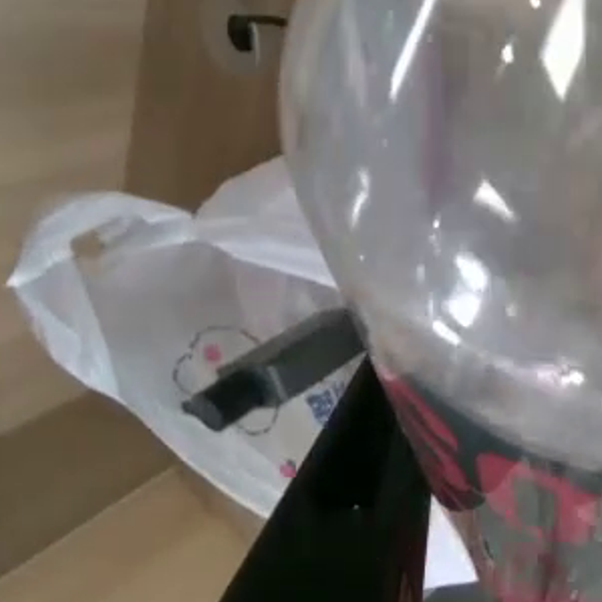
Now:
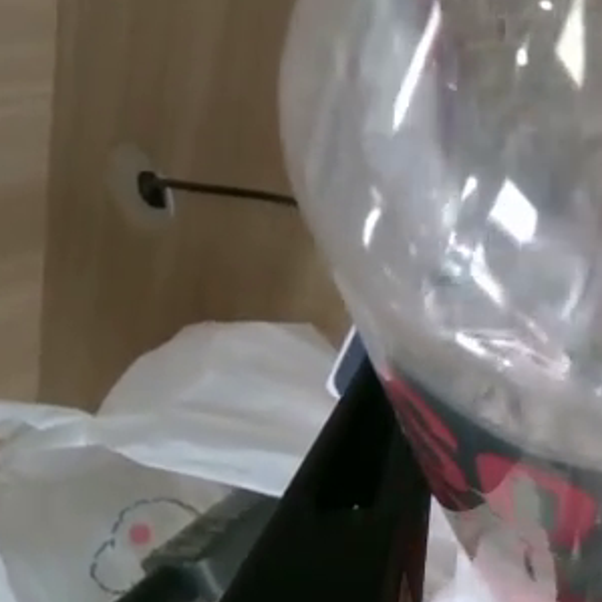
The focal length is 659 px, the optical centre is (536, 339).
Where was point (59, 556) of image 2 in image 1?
[149, 356]
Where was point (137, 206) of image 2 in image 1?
[225, 49]
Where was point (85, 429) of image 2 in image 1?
[187, 226]
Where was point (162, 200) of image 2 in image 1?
[248, 43]
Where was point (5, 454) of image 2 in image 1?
[111, 254]
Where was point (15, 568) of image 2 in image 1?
[116, 360]
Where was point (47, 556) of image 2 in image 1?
[140, 354]
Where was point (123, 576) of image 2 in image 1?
[199, 382]
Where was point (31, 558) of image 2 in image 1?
[127, 352]
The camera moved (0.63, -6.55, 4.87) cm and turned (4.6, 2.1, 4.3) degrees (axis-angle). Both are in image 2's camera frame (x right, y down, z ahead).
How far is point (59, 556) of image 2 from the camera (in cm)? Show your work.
Match in image 1: (149, 356)
Lens distortion: too large to triangulate
Estimated depth: about 41.1 cm
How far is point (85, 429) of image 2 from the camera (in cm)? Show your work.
Match in image 1: (187, 226)
Lens distortion: small
Corrected for the turn = (187, 226) rotated by (-4.6, -2.1, -4.3) degrees = (153, 306)
Parallax in y = 306 - 429 = -123 px
Pixels from centre = 306 - 339 = -33 px
Depth = (focal length * move down - pixels from centre * move ahead) / parallax = (659 * (-6.55) - (-33) * 4.87) / (-123) = (-4316.45 - (-160.71)) / (-123) = -4155.74 / (-123) = 33.8 cm
